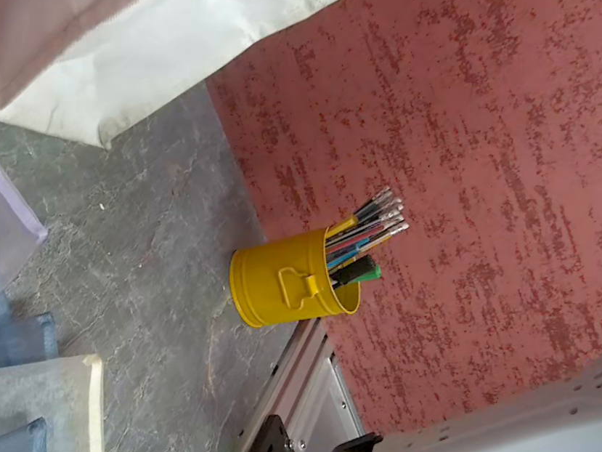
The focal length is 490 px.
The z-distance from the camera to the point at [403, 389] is 79 centimeters.
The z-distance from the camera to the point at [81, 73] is 35 centimeters.
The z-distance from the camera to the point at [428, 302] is 73 centimeters.
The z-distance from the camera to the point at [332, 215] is 73 centimeters.
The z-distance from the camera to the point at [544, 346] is 72 centimeters.
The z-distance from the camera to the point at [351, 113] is 67 centimeters.
